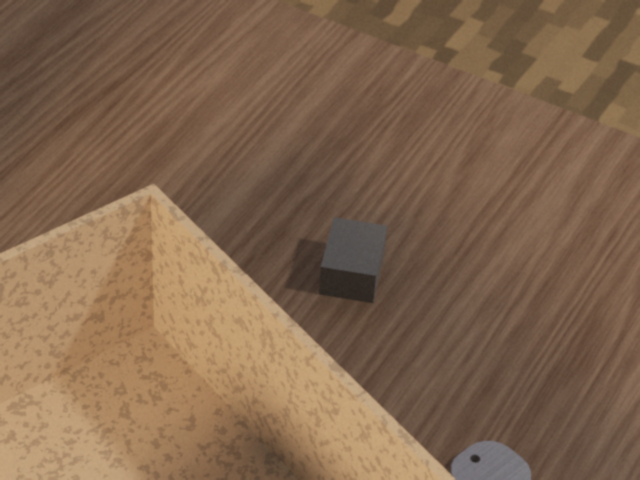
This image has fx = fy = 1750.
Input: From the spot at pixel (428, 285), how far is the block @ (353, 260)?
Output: Looks like 0.036 metres.
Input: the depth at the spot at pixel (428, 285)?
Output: It's 0.734 metres away.
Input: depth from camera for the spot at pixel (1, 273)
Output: Maybe 0.629 metres.
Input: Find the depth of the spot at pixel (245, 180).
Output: I'd estimate 0.776 metres.
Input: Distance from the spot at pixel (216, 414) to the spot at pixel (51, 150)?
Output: Best guess: 0.174 metres.
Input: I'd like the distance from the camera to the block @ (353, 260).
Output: Estimated at 0.719 metres.
